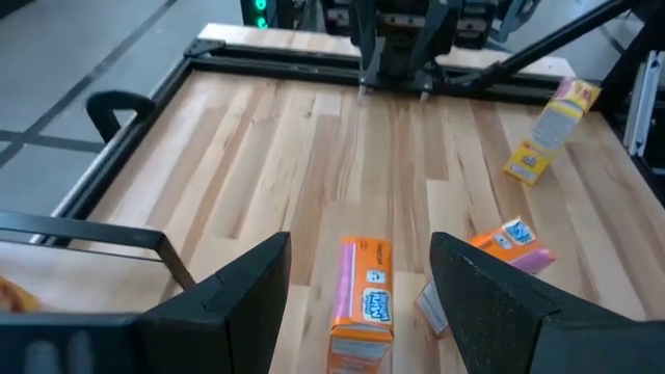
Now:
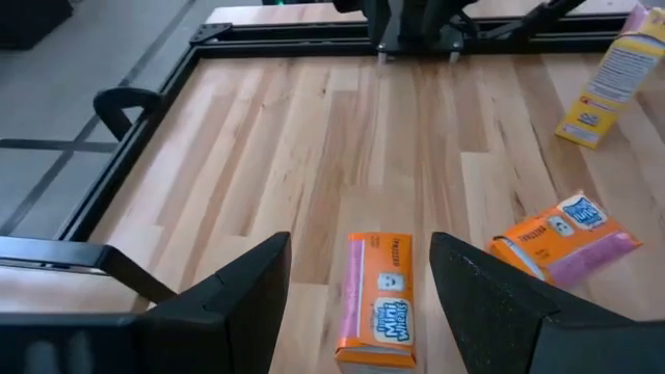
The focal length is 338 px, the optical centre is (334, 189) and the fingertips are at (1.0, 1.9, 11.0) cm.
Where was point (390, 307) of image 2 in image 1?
[375, 295]
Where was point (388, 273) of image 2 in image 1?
[373, 270]
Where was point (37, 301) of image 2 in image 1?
[74, 283]
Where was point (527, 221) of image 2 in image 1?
[479, 236]
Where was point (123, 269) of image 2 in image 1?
[164, 252]
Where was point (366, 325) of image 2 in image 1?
[356, 308]
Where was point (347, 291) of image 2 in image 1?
[340, 283]
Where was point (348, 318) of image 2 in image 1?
[342, 302]
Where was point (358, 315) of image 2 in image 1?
[351, 300]
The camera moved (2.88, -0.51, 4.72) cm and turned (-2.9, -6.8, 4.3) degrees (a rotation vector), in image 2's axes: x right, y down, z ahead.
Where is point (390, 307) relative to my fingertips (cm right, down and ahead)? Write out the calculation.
Same point in image 1: (375, 295)
Lens distortion: small
Corrected for the turn = (375, 295) rotated by (2.9, 6.8, -4.3) degrees = (423, 274)
Parallax in x = 423 - 390 = 33 px
Pixels from centre = 423 - 334 = 89 px
Depth = (focal length · move right - pixels from centre · move ahead) / parallax = (338 · 2.88 - 89 · 4.72) / 33 = (973.44 - 420.08) / 33 = 553.36 / 33 = 16.8 cm
Right of the camera = (x - centre x) · depth / focal length = (390 - 334) · 16.8 / 338 = 2.8 cm
Down from the camera = (y - centre y) · depth / focal length = (307 - 189) · 16.8 / 338 = 5.9 cm
From the fingertips = (right, down, depth) - fingertips = (2.8, 5.9, 16.8) - (1.0, 1.9, 11.0) = (1.8, 4.0, 5.8) cm
If I closed now, would that point be between the fingertips? no
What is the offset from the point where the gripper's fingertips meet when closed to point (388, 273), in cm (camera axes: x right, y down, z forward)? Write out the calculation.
Same point in image 1: (373, 270)
Lens distortion: small
Corrected for the turn = (373, 270) rotated by (2.9, 6.8, -4.3) degrees = (419, 249)
Parallax in x = 419 - 388 = 31 px
Pixels from centre = 419 - 334 = 85 px
Depth = (focal length · move right - pixels from centre · move ahead) / parallax = (338 · 2.88 - 85 · 4.72) / 31 = (973.44 - 401.2) / 31 = 572.24 / 31 = 18.5 cm
Right of the camera = (x - centre x) · depth / focal length = (388 - 334) · 18.5 / 338 = 3.0 cm
Down from the camera = (y - centre y) · depth / focal length = (273 - 189) · 18.5 / 338 = 4.6 cm
From the fingertips = (right, down, depth) - fingertips = (3.0, 4.6, 18.5) - (1.0, 1.9, 11.0) = (2.0, 2.7, 7.5) cm
If I closed now, would that point be between the fingertips? no
